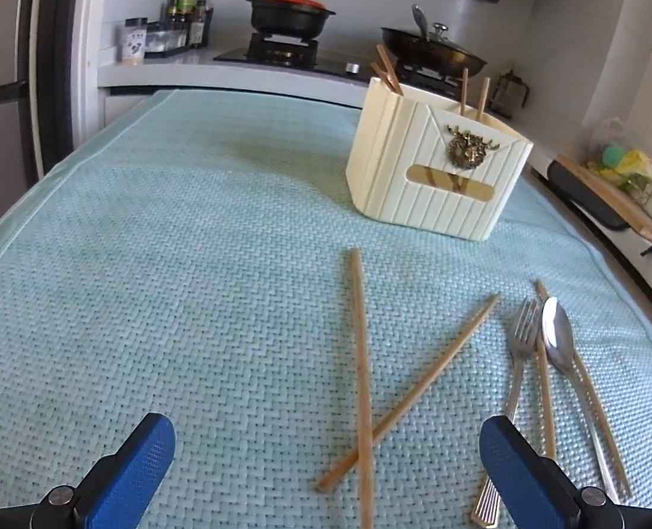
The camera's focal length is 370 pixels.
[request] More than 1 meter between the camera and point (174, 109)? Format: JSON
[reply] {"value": false}
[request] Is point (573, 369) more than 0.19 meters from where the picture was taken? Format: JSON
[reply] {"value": true}
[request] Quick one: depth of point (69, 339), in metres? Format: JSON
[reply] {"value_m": 0.177}
